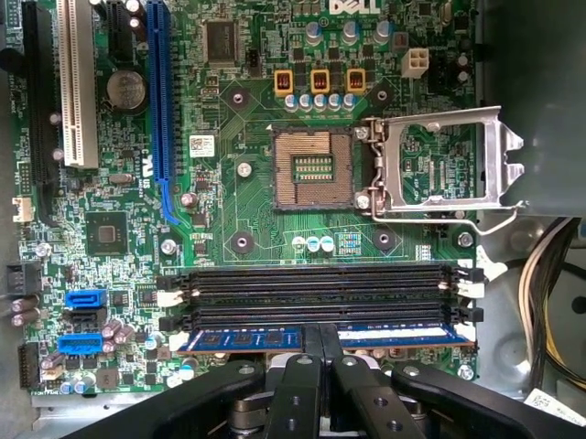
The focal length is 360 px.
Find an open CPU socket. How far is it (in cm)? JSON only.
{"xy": [313, 166], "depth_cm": 19.0}
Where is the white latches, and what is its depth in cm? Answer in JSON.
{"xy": [469, 289], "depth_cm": 17.7}
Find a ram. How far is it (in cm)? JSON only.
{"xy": [286, 338], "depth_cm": 17.7}
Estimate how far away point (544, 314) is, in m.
0.194
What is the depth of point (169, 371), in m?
0.195
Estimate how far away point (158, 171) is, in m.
0.181
